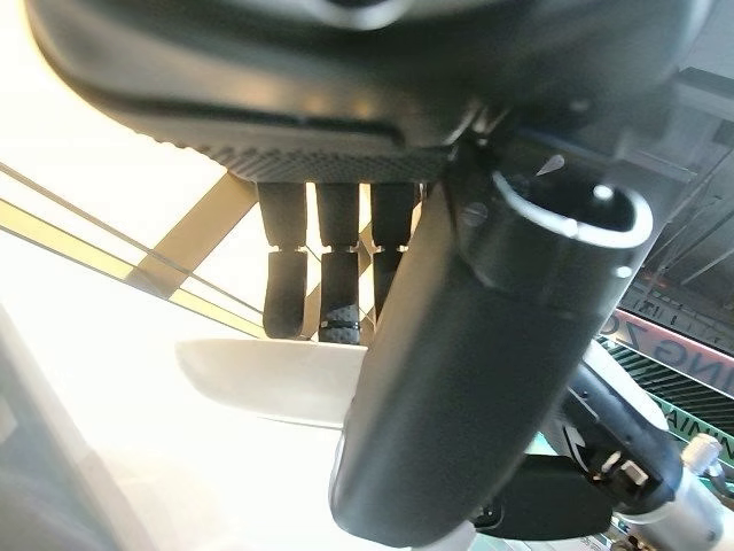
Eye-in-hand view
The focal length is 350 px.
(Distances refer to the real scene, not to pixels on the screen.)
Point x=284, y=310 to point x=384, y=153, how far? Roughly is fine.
about 9 centimetres
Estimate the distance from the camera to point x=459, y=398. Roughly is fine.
about 6 centimetres
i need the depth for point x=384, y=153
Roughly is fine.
about 6 centimetres
